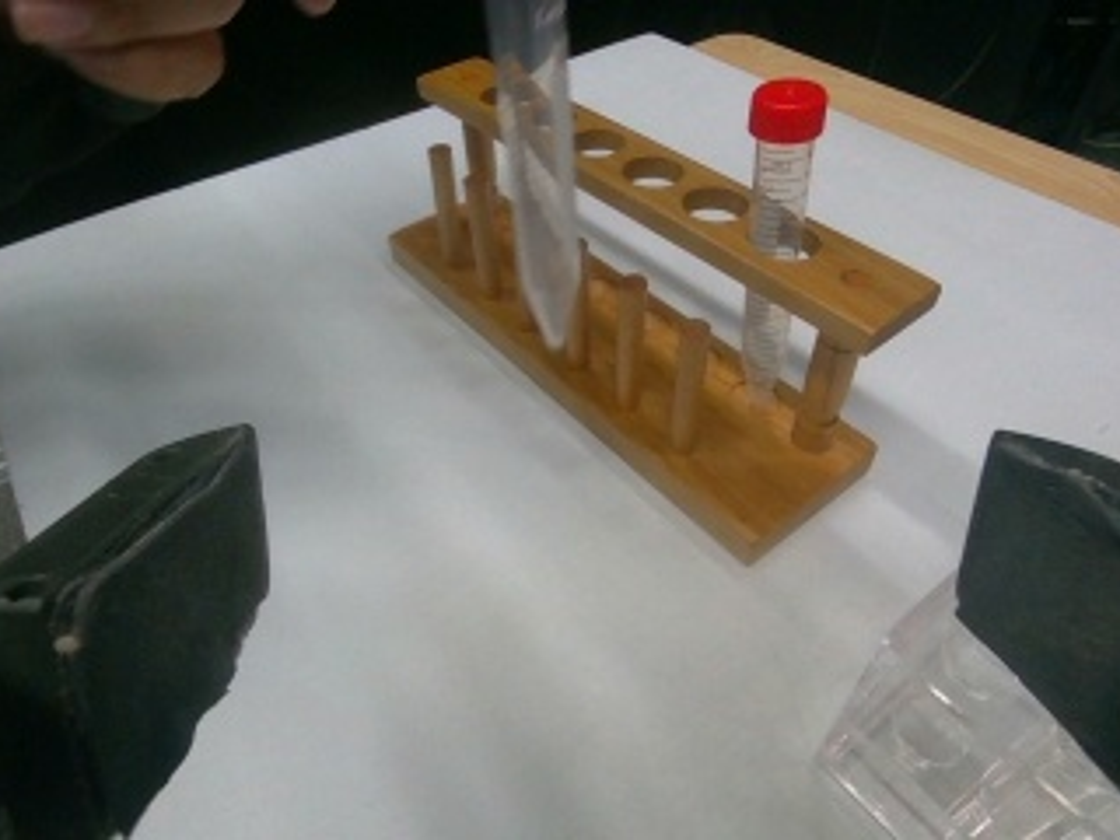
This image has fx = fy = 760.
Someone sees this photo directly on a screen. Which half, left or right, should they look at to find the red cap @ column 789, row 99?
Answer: right
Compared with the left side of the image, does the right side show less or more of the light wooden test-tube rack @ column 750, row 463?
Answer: more
